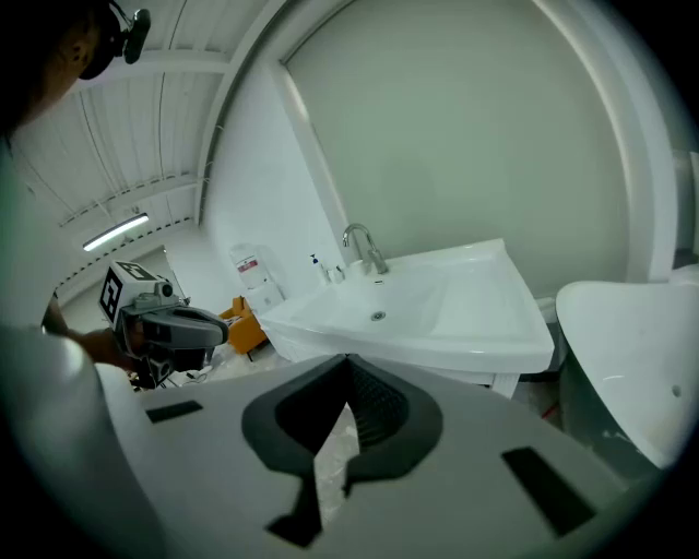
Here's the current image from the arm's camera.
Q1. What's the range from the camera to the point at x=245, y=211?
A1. about 57.0in

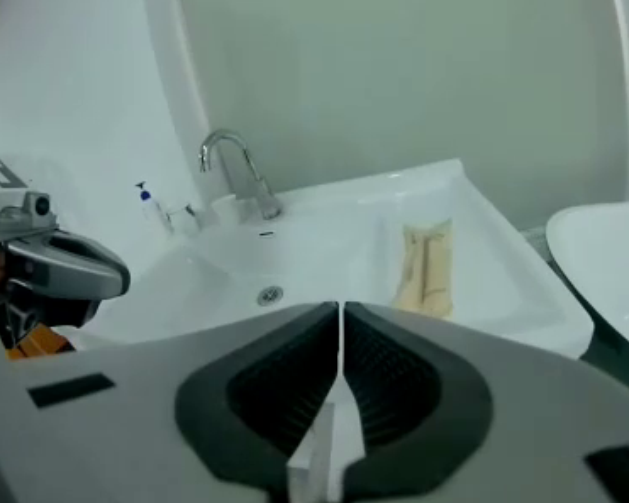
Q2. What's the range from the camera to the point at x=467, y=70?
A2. about 21.5in

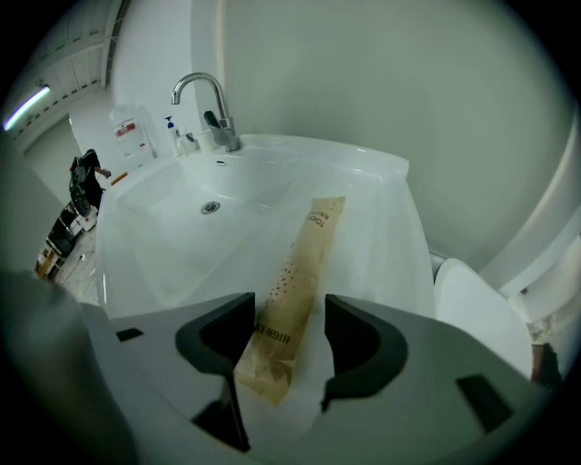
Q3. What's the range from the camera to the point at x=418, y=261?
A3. about 4.4in

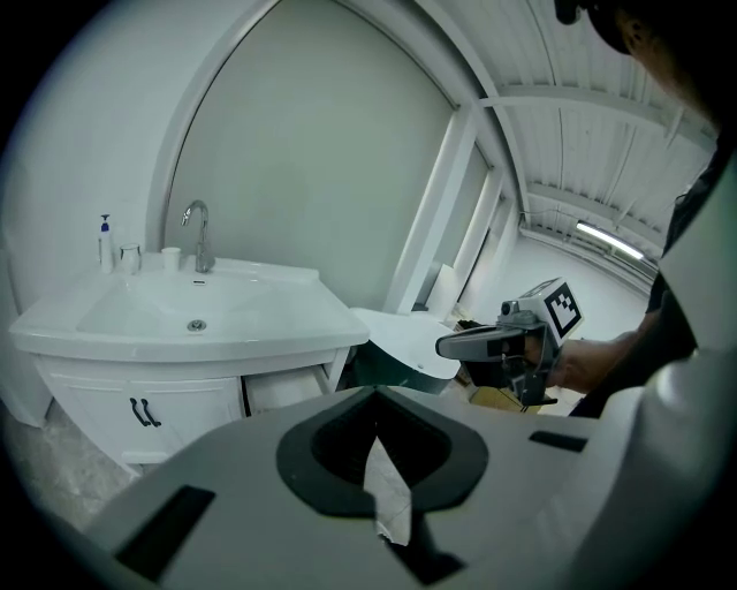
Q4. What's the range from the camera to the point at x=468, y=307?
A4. about 109.0in

